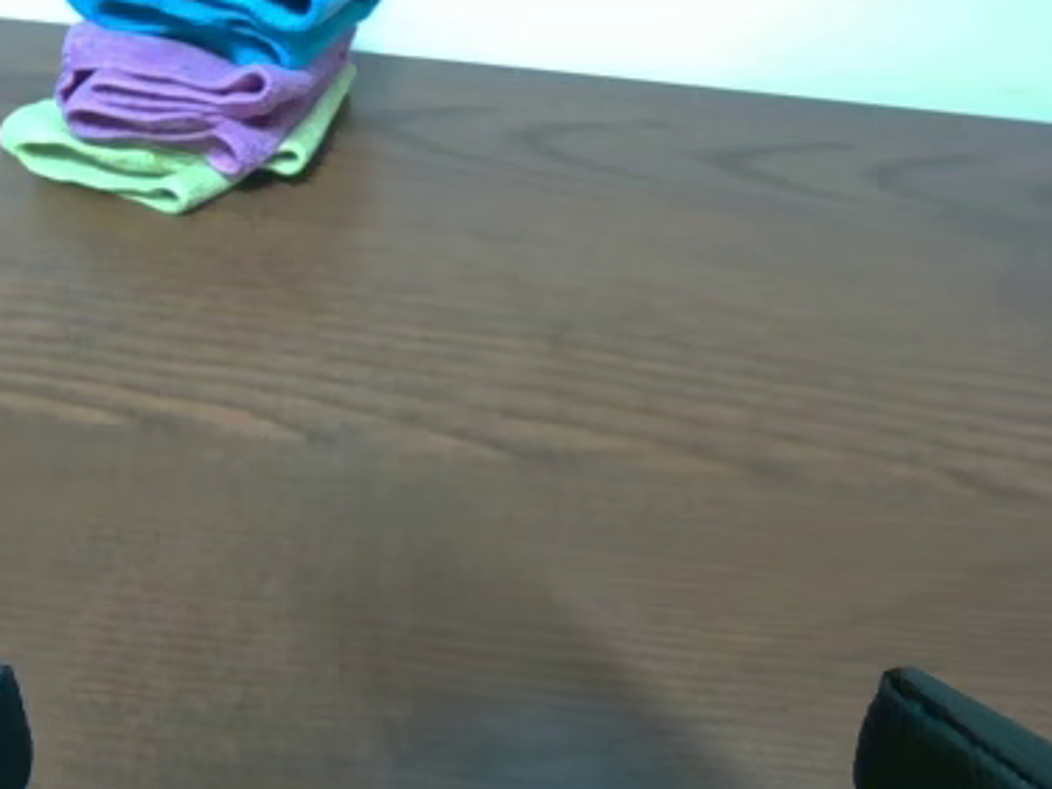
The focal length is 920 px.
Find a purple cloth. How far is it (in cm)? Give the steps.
Position in the image: (144, 91)
Endpoints: (57, 95), (312, 106)
Size in the image = sqrt((312 - 57)**2 + (106 - 95)**2) = 255 px
True size ~ 11.9 cm
Depth = focal length * true size / size in the image = 920 * 11.9 / 255 = 42.9 cm
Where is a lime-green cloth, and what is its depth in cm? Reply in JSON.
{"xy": [164, 178], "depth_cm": 42.1}
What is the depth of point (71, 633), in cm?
25.9
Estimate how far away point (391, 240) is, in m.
0.425
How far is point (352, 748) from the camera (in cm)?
24.2
